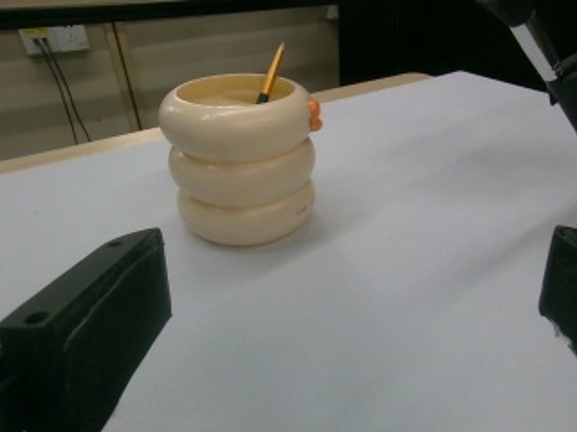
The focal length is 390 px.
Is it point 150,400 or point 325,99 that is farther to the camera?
point 325,99

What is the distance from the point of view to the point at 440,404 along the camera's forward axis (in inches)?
6.98

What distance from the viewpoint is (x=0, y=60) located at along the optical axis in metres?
1.181

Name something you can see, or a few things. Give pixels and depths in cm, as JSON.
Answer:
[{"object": "holder", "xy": [238, 162], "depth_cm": 24.3}]

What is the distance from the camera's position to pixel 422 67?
1.398 metres

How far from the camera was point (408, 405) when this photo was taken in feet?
0.583

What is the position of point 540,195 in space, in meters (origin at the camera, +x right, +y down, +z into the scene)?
(0.219, -0.018, 0.324)

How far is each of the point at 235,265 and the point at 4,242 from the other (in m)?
0.175

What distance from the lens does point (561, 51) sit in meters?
0.934

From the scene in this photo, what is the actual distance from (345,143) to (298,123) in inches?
7.57

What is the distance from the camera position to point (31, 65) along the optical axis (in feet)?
4.019

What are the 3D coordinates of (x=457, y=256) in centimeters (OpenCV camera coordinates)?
(11.7, 2.8, 26.3)

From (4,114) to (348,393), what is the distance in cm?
143.5

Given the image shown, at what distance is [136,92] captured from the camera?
1455mm

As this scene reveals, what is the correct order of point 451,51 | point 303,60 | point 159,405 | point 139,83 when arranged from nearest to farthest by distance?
point 159,405 < point 451,51 < point 139,83 < point 303,60

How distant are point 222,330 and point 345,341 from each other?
6.8 centimetres

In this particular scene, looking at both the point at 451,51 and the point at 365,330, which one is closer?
the point at 365,330

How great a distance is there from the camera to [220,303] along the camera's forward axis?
238mm
